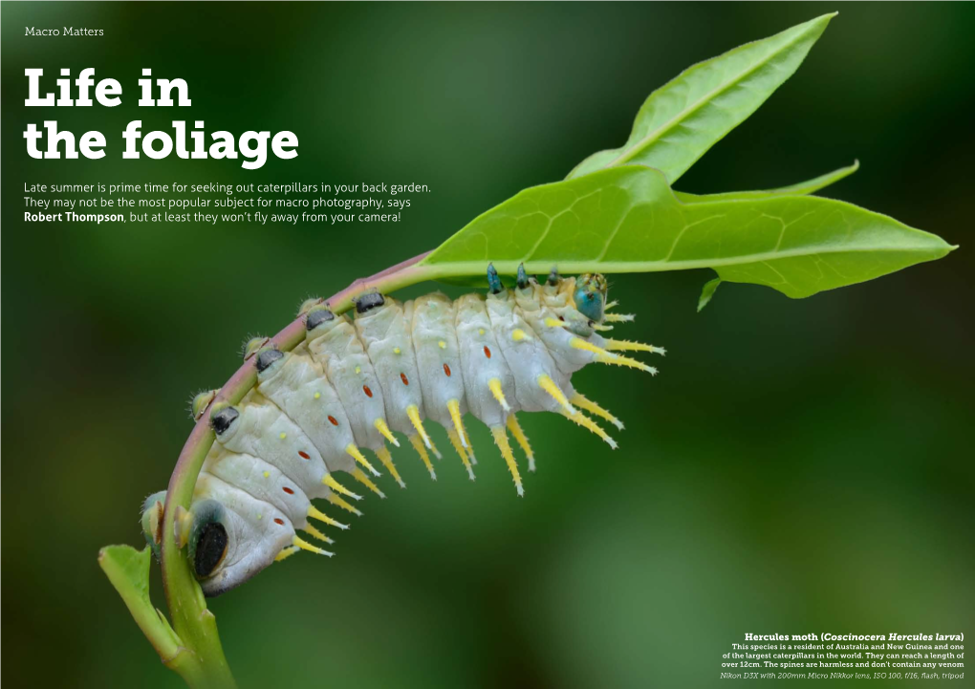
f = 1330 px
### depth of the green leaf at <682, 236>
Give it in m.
The distance between the lens and the green leaf at <682, 236> is 0.238 m.

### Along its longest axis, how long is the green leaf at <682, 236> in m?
The actual length of the green leaf at <682, 236> is close to 0.093 m.

